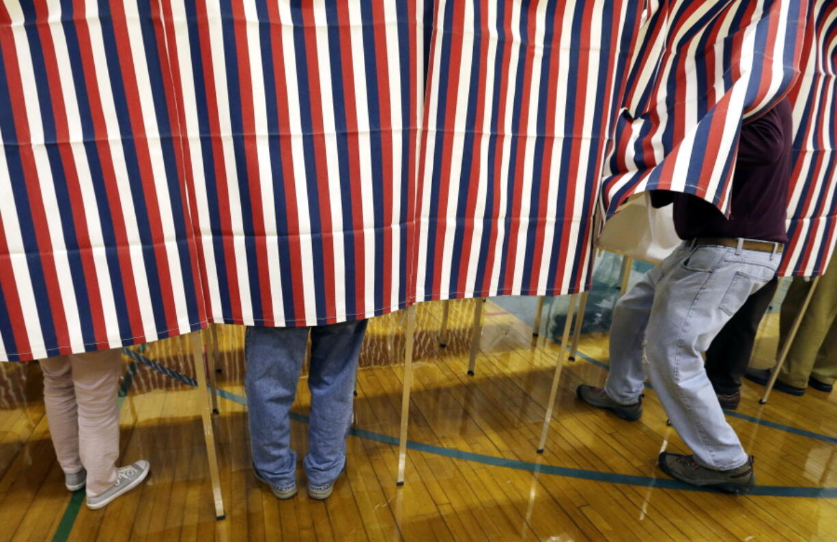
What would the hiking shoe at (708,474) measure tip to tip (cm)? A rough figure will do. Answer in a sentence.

Taking its longest dimension, the hiking shoe at (708,474) measures about 32 cm.

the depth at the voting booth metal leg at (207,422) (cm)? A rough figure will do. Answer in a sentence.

The voting booth metal leg at (207,422) is at a depth of 156 cm.

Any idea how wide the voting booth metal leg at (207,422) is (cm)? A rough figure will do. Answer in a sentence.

To fit around the voting booth metal leg at (207,422), the fingers should spread 2 cm.

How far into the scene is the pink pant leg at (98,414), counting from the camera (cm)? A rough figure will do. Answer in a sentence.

Judging by eye, the pink pant leg at (98,414) is 157 cm from the camera.

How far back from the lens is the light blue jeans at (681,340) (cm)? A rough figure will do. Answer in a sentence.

The distance between the lens and the light blue jeans at (681,340) is 176 cm.

